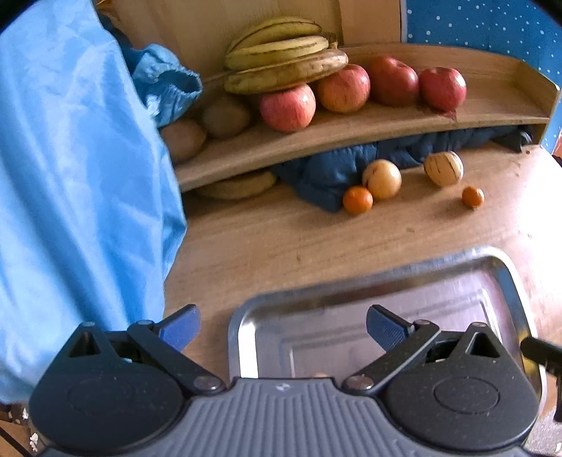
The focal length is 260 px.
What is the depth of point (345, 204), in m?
0.282
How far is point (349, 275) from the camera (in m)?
0.254
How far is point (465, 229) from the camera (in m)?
0.251
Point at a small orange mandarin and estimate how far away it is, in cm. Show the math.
Location: (358, 199)
Endpoints: (350, 187), (363, 212)
Apparent size = √((363 - 350)² + (212 - 187)²) = 28 px
Real size ≈ 3.1 cm
Distance from the camera = focal length × real size / apparent size = 260 × 3.1 / 28 = 28.8 cm
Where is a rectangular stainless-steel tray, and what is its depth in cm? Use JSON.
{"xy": [305, 332], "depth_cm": 23.0}
